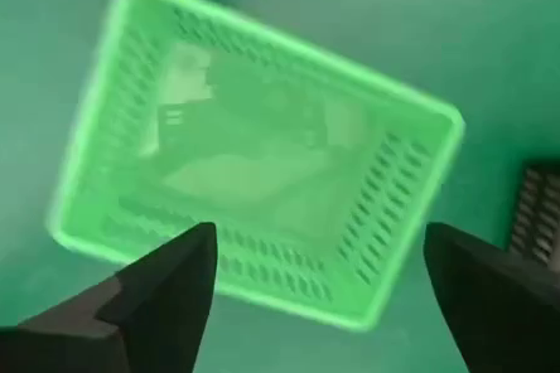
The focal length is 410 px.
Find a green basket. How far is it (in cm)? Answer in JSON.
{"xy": [247, 135], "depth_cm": 22.6}
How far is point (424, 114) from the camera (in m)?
0.181
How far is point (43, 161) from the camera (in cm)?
21.6
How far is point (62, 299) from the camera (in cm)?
23.3
